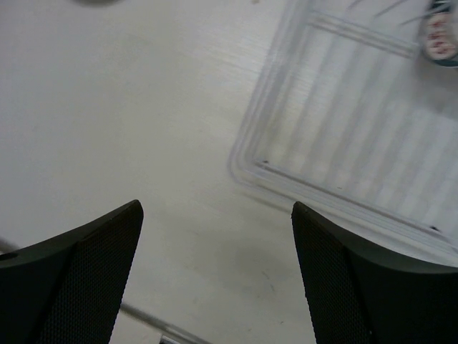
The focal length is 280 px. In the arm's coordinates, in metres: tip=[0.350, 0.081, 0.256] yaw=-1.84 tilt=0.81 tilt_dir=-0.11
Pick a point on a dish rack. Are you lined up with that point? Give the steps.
Dish rack: pixel (348, 132)
Going straight down, the gripper lands at: (253, 172)
Error right in the image ≈ 0.124 m
Error up in the image ≈ 0.055 m
Image right, in the arm's axes = (cos(yaw), sin(yaw)) = (cos(-1.84), sin(-1.84)) = (-0.266, -0.964)
Image up, in the arm's axes = (-sin(yaw), cos(yaw)) = (0.964, -0.266)
Move = error right * image right + error up * image up = 0.124 * (-0.266, -0.964) + 0.055 * (0.964, -0.266) = (0.020, -0.134) m
New position = tip + move = (0.350, 0.081) + (0.020, -0.134) = (0.370, -0.053) m
Length of the move = sqrt(0.020^2 + (-0.134)^2) = 0.135 m
Lined up (within 0.02 m)? 0.135 >= 0.02, so no
